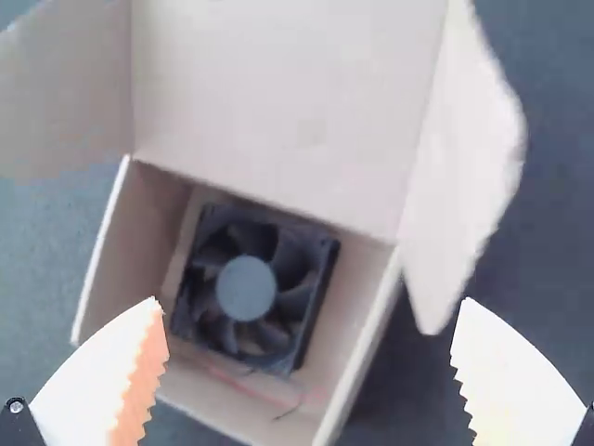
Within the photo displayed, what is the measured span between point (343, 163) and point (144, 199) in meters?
0.142

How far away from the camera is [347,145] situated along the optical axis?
0.233 m

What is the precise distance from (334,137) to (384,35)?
56 millimetres

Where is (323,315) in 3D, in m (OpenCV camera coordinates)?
(0.013, 0.055, 0.342)

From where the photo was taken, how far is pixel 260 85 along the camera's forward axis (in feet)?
0.759

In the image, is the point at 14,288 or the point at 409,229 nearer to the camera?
the point at 409,229

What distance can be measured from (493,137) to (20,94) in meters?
0.197

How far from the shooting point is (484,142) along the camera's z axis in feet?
0.505

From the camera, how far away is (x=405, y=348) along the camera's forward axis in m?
0.328

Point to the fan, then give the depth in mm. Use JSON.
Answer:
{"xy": [249, 289], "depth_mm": 340}

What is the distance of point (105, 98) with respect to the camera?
0.242 m

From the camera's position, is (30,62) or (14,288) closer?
(30,62)

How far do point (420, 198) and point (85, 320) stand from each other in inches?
8.45

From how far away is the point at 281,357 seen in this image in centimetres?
33.7

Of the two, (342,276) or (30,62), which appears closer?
(30,62)

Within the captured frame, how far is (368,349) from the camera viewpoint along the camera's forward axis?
0.259m

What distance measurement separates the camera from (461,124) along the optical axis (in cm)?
17.2

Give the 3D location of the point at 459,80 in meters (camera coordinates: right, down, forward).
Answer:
(0.057, -0.056, 0.172)

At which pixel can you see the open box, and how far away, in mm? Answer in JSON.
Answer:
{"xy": [103, 252], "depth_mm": 289}
